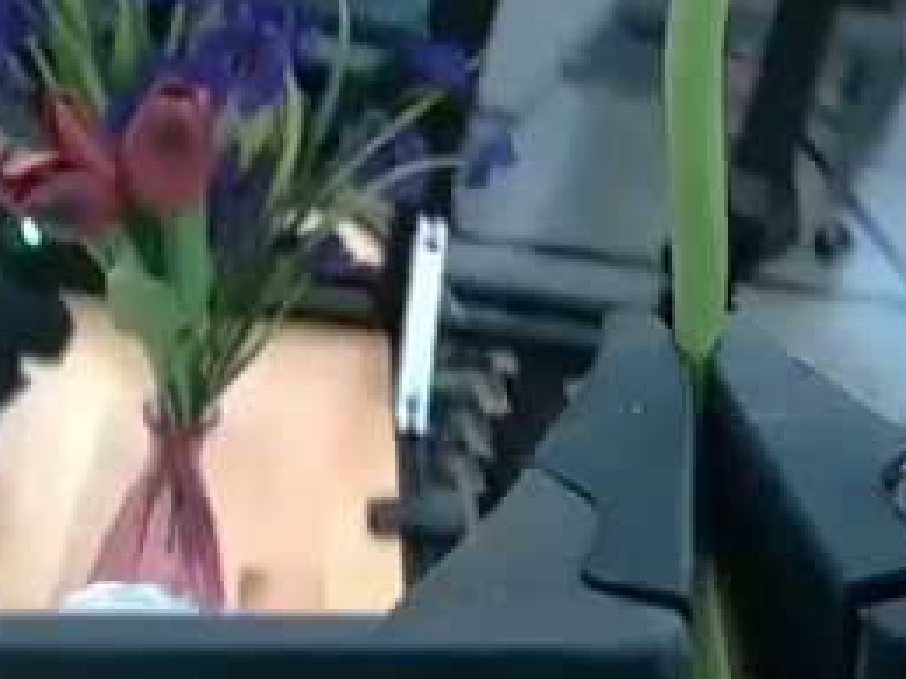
- How much does the dark red tulip at pixel x=169, y=145 measure along its longest side (cm)?
- ~4.9 cm
- Measure the width of the dark red tulip at pixel x=169, y=145 from the image. Measure in cm.
- ~3.4 cm
